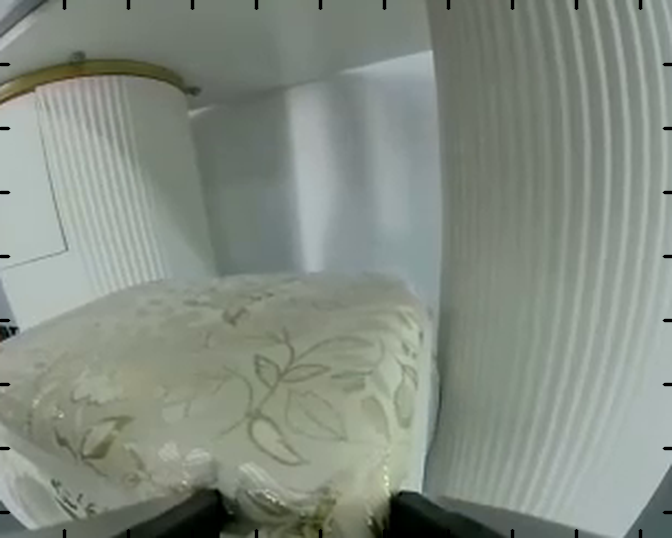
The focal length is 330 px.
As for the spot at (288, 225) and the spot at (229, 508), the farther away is the spot at (288, 225).
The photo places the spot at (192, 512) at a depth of 8 centimeters.
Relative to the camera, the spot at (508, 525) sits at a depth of 7 centimeters.
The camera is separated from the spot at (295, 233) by 73 centimeters.
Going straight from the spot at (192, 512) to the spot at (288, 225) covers 68 centimeters.
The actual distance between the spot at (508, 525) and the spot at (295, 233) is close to 69 centimeters.
